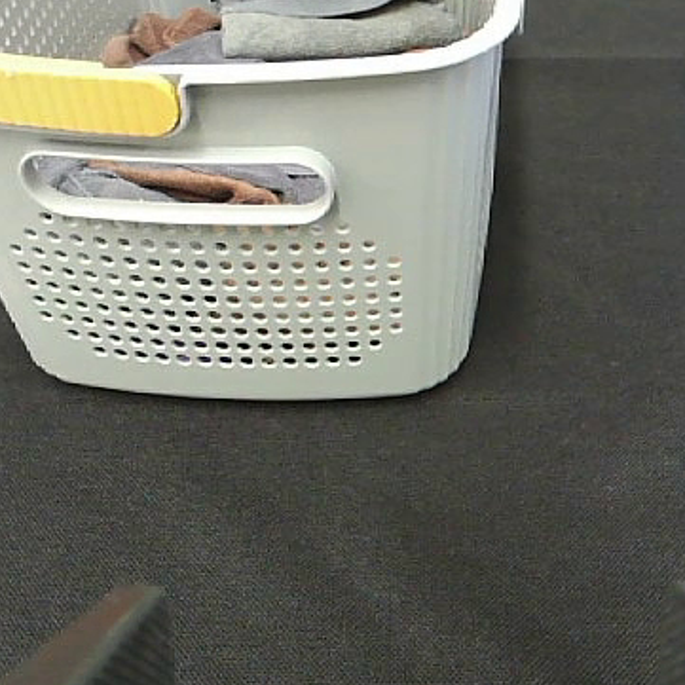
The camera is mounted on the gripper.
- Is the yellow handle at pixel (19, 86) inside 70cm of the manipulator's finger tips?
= Yes
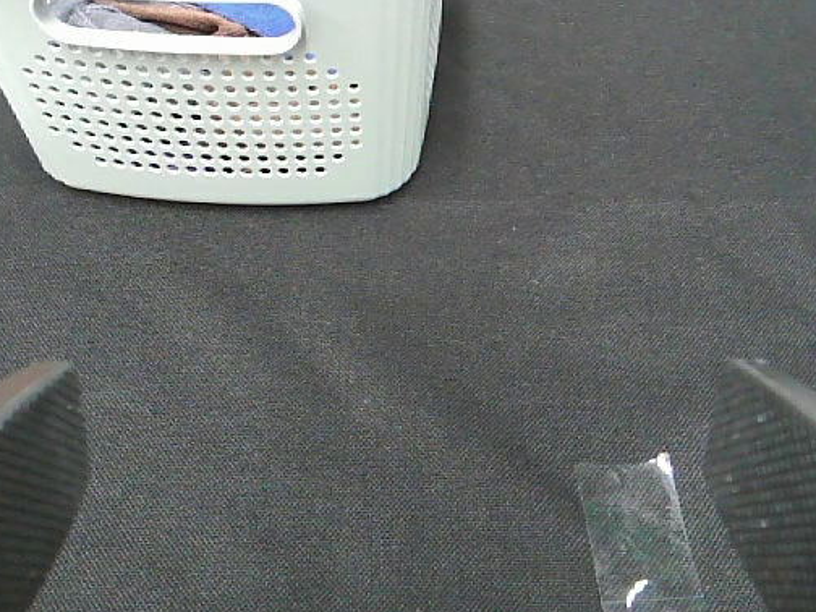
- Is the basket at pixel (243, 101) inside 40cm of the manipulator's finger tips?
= Yes
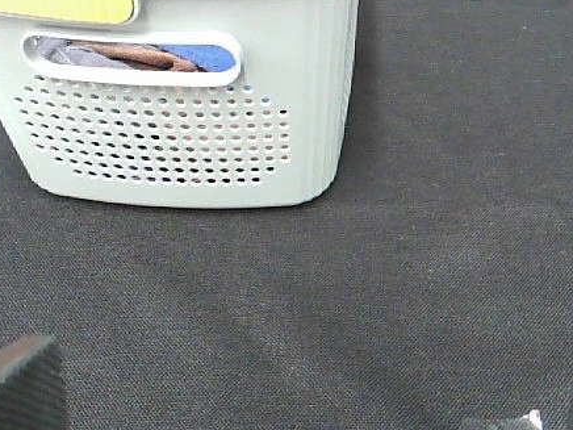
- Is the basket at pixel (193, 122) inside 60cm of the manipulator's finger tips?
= Yes
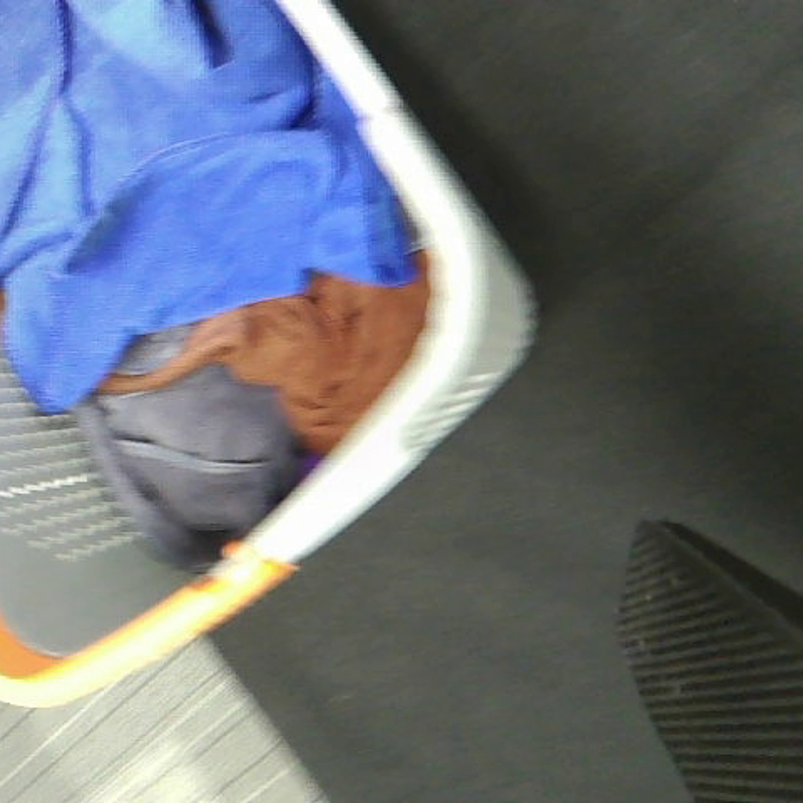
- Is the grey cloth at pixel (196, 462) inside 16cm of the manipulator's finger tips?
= No
